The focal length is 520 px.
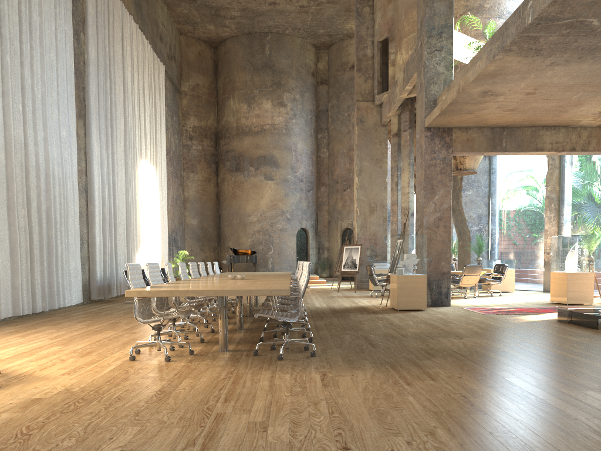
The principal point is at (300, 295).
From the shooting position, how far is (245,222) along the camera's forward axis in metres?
24.6

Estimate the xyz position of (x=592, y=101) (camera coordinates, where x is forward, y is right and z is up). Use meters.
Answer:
(9.28, 5.25, 3.49)

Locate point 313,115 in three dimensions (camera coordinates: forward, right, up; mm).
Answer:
(25503, 653, 8890)

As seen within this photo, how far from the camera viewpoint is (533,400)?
379 centimetres

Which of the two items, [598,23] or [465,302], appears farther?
[465,302]

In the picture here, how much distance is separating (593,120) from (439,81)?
322 cm

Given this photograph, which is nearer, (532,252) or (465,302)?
(465,302)

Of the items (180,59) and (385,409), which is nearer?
(385,409)

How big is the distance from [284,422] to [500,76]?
7050 millimetres

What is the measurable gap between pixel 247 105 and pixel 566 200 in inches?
726

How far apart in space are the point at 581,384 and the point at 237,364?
3.09 m

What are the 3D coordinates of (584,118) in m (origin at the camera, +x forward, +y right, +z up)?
(10.45, 5.75, 3.57)

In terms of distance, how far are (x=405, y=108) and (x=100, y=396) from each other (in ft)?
51.2

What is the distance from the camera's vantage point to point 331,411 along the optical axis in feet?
11.6

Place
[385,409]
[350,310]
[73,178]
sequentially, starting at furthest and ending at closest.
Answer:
[73,178] → [350,310] → [385,409]

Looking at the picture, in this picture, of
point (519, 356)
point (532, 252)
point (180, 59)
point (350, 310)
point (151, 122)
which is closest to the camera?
point (519, 356)

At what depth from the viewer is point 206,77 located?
25.0 metres

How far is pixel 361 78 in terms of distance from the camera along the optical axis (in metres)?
17.8

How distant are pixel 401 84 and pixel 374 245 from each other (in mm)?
5520

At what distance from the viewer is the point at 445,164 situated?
11.1 metres

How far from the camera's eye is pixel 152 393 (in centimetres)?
407

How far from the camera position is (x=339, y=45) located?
2489 cm

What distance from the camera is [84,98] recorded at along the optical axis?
504 inches
